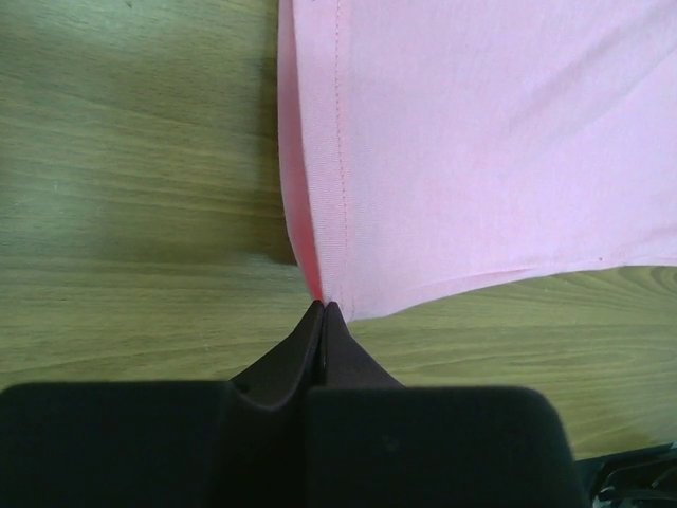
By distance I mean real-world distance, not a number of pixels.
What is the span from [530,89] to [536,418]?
0.196 m

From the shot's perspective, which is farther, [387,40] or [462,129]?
[462,129]

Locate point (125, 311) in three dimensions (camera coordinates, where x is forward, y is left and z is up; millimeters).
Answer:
(169, 89, -21)

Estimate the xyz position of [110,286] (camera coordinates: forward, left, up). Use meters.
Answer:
(0.163, 0.091, -0.010)

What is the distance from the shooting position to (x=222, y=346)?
0.631 ft

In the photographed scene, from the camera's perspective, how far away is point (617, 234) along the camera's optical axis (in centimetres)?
25.6

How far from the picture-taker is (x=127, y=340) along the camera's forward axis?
0.572 ft

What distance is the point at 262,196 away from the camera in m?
0.170

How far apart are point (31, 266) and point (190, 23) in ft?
0.340

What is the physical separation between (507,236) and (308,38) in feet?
0.469

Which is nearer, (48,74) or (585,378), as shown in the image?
(48,74)

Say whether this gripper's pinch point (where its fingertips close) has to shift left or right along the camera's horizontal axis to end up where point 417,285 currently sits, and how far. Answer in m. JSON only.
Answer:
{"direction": "right", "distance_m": 0.045}

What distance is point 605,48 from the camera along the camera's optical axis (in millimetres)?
194

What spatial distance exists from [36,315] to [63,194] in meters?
0.050

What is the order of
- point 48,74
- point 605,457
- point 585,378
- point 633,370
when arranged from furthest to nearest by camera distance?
point 605,457 → point 633,370 → point 585,378 → point 48,74

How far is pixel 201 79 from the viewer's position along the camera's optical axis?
14.5cm

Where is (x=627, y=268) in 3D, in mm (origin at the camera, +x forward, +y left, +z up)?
(281, -196, -6)

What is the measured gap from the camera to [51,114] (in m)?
0.133

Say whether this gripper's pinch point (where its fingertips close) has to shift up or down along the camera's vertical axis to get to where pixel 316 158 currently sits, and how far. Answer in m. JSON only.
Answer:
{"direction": "up", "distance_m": 0.057}

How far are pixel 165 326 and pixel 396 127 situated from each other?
0.428ft

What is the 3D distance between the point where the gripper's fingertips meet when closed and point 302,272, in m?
0.045

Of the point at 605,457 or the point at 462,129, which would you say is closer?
the point at 462,129

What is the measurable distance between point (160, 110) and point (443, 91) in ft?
0.371

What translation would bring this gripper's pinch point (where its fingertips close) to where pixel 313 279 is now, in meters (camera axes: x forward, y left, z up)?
(0.042, 0.007, 0.007)

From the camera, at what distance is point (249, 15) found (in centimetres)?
14.2

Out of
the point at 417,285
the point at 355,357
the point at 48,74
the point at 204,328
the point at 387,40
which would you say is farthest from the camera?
the point at 417,285

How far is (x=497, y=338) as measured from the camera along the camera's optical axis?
261 mm
